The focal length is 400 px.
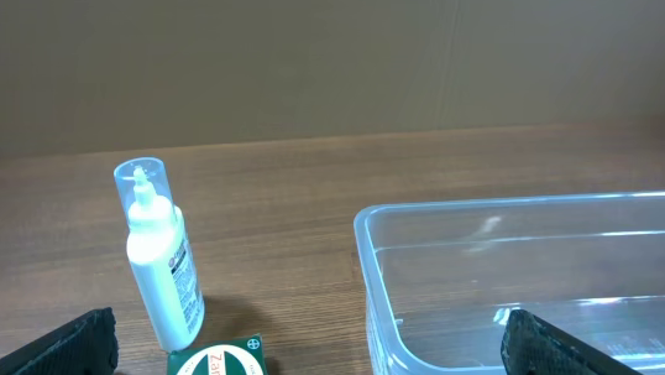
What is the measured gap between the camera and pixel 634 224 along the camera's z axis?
11.70 inches

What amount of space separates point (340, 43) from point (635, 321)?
44.4 centimetres

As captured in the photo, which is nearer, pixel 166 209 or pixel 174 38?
pixel 166 209

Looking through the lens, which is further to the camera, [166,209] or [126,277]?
[126,277]

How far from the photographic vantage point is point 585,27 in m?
0.595

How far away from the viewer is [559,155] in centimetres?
56.8

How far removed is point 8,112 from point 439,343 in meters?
0.623

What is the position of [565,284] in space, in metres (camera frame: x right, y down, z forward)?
(0.185, 0.077, 0.326)

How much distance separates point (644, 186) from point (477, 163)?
0.626 feet

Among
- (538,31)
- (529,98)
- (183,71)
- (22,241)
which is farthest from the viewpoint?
(529,98)

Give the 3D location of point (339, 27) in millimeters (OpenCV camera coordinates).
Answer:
(9, -216, 544)

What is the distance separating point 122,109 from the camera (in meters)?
0.557

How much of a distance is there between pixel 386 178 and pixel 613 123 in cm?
43.3

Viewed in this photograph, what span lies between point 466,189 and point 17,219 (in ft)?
1.707

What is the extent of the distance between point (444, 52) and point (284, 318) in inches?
17.58

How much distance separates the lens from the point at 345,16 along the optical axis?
53.8 centimetres

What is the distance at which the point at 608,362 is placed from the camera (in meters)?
0.070

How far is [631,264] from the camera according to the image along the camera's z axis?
12.53 inches

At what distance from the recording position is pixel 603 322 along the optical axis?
1.033 feet

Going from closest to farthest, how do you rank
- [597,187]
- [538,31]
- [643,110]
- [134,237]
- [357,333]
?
[134,237], [357,333], [597,187], [538,31], [643,110]

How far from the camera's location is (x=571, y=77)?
633mm

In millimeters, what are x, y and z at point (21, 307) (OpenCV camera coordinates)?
(-261, 101, 322)

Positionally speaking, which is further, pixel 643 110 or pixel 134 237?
pixel 643 110
